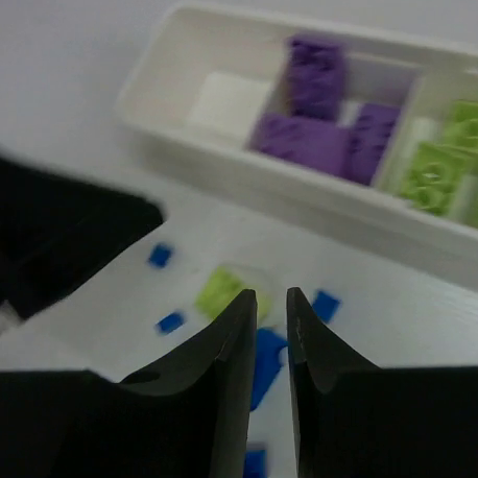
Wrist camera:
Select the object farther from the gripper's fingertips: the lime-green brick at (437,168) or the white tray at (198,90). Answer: white tray
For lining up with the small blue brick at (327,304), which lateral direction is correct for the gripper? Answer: right
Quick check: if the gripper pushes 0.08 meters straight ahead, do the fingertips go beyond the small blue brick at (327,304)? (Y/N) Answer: Y
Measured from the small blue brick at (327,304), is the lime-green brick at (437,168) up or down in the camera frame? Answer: up
